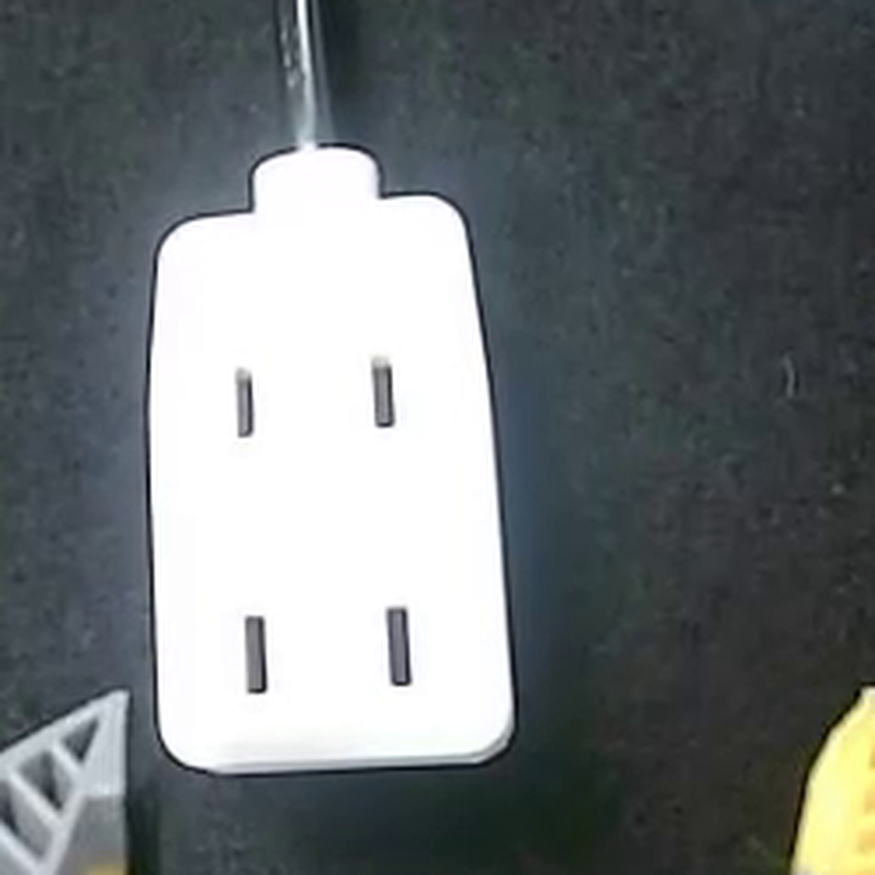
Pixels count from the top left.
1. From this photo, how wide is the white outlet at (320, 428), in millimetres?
about 28 mm
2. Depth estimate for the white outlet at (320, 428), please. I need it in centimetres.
about 13 cm
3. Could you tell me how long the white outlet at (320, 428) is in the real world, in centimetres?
about 6 cm
